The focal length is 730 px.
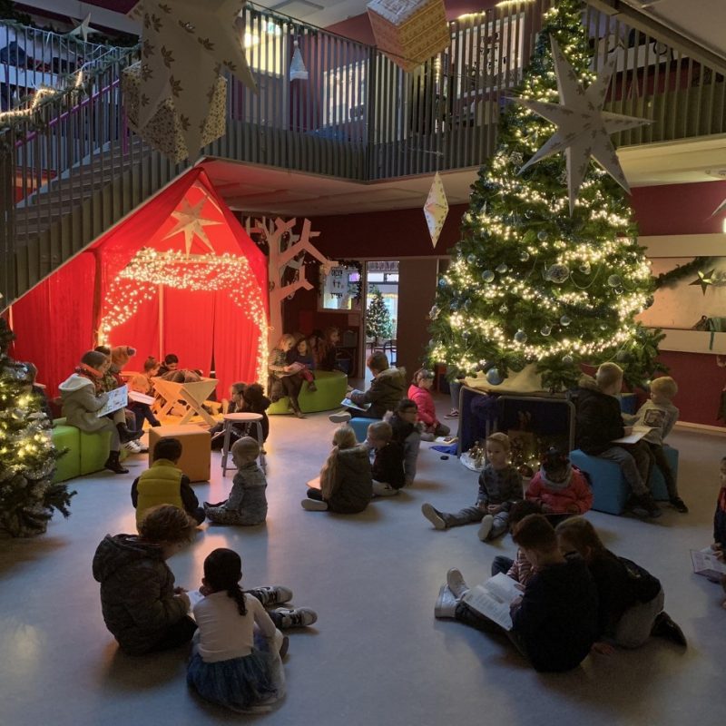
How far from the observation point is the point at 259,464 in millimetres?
7516

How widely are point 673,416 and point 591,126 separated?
2.94m

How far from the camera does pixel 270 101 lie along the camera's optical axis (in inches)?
373

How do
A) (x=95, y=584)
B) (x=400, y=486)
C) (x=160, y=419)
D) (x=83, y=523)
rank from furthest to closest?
(x=160, y=419)
(x=400, y=486)
(x=83, y=523)
(x=95, y=584)

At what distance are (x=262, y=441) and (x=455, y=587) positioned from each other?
3.66 m

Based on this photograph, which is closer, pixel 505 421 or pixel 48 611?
pixel 48 611

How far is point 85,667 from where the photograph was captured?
3.52 meters

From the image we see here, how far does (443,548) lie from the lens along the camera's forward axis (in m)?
5.22

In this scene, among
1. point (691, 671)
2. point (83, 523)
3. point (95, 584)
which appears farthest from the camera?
point (83, 523)

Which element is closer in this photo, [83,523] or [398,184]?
[83,523]

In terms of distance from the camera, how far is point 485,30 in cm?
902

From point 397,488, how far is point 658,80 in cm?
522

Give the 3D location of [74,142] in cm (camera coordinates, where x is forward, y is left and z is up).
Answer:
(731, 288, 221)

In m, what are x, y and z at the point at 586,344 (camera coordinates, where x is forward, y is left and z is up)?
(7.34, -2.24, 0.19)

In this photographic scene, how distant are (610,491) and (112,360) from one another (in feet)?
17.3

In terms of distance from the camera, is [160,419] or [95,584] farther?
[160,419]

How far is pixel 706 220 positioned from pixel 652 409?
4.35 m

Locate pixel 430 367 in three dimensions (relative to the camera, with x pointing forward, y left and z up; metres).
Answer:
(8.30, -0.77, -0.06)

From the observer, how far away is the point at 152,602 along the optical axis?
11.7ft

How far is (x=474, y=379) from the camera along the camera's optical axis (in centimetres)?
795

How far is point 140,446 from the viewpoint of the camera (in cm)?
795

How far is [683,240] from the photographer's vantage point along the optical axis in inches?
392

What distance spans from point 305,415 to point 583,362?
4115 mm
